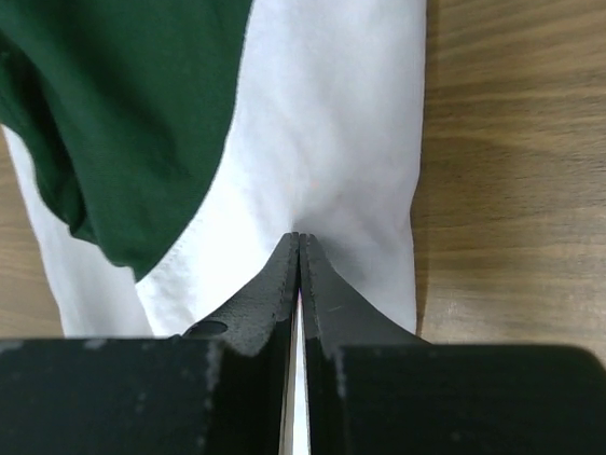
Operator: How far back from the lens is the point at x=576, y=14? In inches, please.
Robot: 4 inches
Operator: distance from camera to the point at x=67, y=94? In inches, please.
Robot: 7 inches
Operator: Estimate the distance between the camera and the point at x=252, y=65. In inches, please.
Robot: 6 inches
Operator: How far away does the point at x=129, y=47 sit from the point where this was shot? In inches, please.
Robot: 7 inches
Operator: how far between the point at x=576, y=14 and the point at x=67, y=94
In inches, please.
Robot: 7 inches
